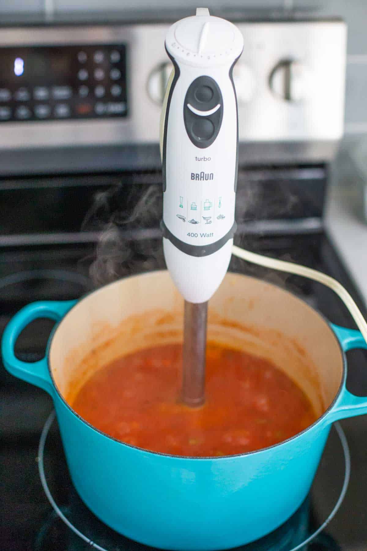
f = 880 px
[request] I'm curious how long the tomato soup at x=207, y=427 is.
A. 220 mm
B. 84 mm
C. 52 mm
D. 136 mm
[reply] A. 220 mm
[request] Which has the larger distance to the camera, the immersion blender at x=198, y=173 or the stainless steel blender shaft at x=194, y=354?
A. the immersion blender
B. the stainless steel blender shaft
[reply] B. the stainless steel blender shaft
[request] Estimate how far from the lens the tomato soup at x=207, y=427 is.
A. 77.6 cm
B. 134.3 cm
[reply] A. 77.6 cm
